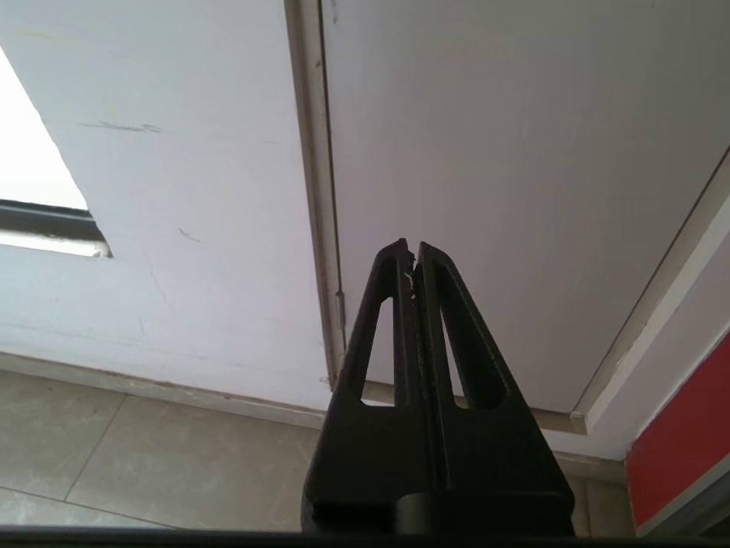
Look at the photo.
Q1. Distance between the point at column 117, row 379 and the white panel at column 526, row 153 please
Tell me briefly.
A1. Just about 1139 millimetres.

Q2. Is the separation between the white panel at column 526, row 153 and the camera under 2000 millimetres?
A2. Yes.

Q3. Give me the range from the camera to the point at column 117, row 379. Tell me briefly.
A3. I'd estimate 1272 millimetres.

Q4. Estimate depth: the point at column 287, row 68. Tell me briefly.
A4. Approximately 592 millimetres.

Q5. Find the distance between the point at column 273, row 58 and the camera. Tell me briefly.
A5. 588 millimetres, roughly.

Q6. Is the point at column 268, row 339 farther from the camera than the point at column 415, row 209, or is it the other way around? Tell me briefly.
A6. The point at column 268, row 339 is the more distant one.

Q7. Depth of the point at column 207, row 401 from the viewer? Tell me briefly.
A7. The depth is 1241 millimetres.

